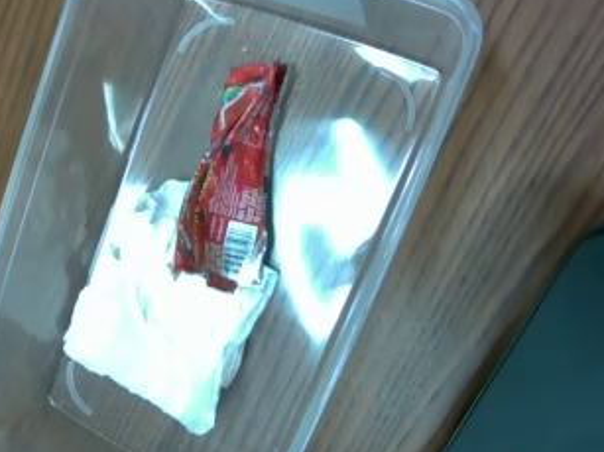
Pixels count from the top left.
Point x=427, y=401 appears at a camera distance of 0.373 meters.
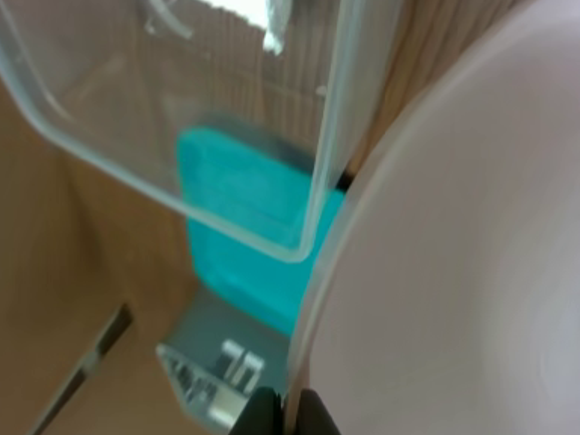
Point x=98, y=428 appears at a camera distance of 1.024 meters.
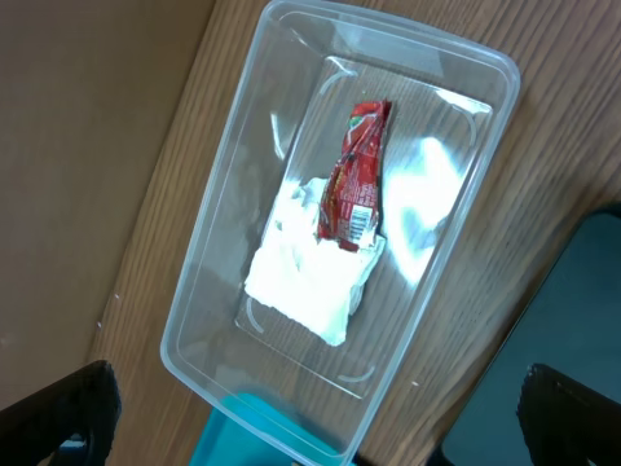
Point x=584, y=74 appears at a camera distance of 0.309 meters.
